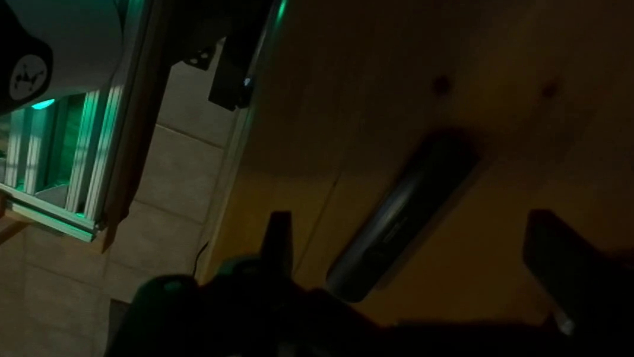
Which is farther from the spot the photo was taken from, the point at [583, 117] or the point at [466, 259]? the point at [466, 259]
Which is farther from the spot the photo was taken from, the remote at [389, 231] or the point at [101, 138]? the point at [101, 138]
Which is farther from the spot the photo was taken from, the point at [515, 299] or the point at [171, 84]? the point at [171, 84]
Which is farther from the spot the photo was taken from, the point at [497, 255] or the point at [76, 215]? the point at [76, 215]
